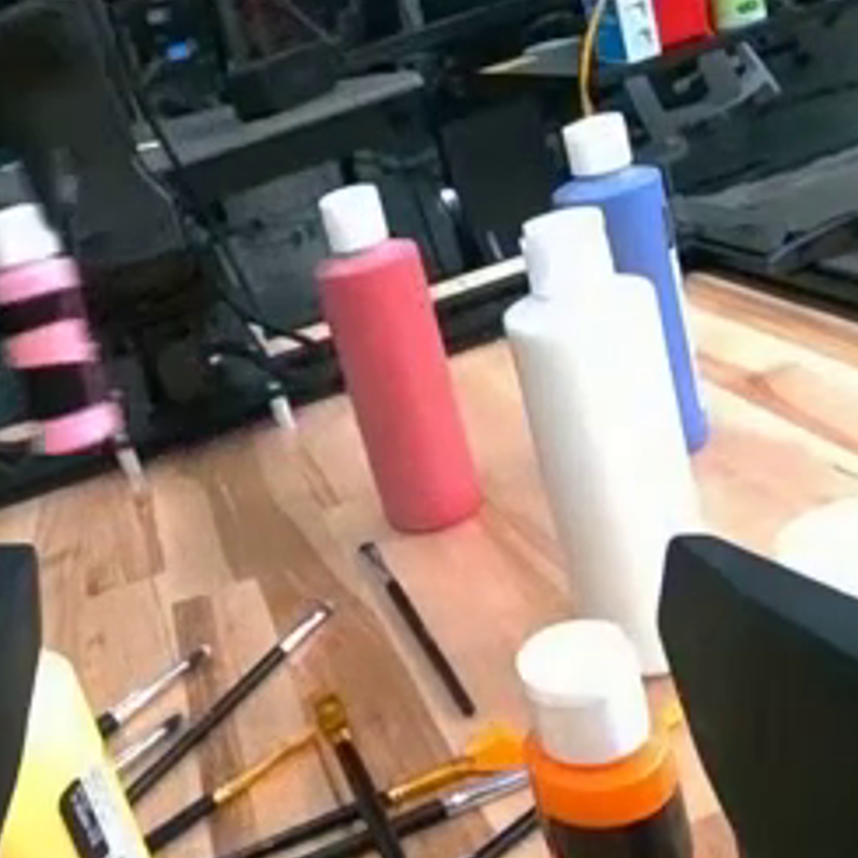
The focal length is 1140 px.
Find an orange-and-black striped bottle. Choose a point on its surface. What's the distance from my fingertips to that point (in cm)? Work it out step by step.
Where the fingertips would meet: at (378, 581), depth ≈ 10.9 cm
Orange-and-black striped bottle: at (604, 758), depth ≈ 24.9 cm
Ahead = object depth - fingertip depth = 24.9 - 10.9 = 14.0 cm
Right of the fingertips ≈ 6.3 cm
Down from the fingertips ≈ 6.3 cm
Straight-line distance = sqrt(ahead^2 + right^2 + down^2) = sqrt(14.0^2 + 6.3^2 + 6.3^2) = 16.6 cm
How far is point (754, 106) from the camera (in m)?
3.49
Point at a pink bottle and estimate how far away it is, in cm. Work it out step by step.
Pixel: (376, 302)
Edges: (346, 191), (438, 525)
Span in the image = sqrt((438 - 346)^2 + (525 - 191)^2) = 346 px
True span ≈ 16.5 cm
Depth = focal length * true span / span in the image = 1140 * 16.5 / 346 = 54.4 cm
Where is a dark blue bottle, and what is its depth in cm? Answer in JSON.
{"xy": [604, 180], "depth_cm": 51.7}
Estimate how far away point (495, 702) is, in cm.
41.1
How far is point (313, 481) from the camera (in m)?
0.65
